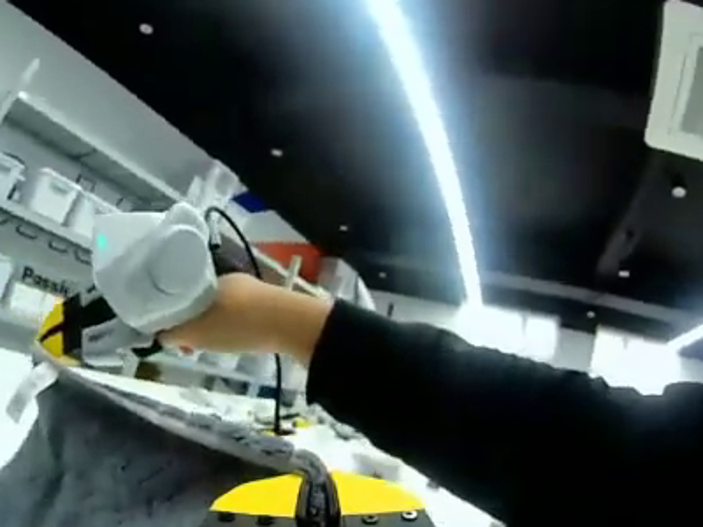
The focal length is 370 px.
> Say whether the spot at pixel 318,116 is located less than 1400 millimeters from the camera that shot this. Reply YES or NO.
NO.
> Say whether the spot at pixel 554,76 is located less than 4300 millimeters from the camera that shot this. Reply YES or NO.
YES.
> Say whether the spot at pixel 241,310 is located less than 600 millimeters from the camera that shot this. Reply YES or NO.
YES.
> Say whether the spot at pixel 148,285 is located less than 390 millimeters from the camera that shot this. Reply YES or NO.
YES.
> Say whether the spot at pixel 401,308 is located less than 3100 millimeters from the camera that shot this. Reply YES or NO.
NO.
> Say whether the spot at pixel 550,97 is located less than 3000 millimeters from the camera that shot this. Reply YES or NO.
YES.
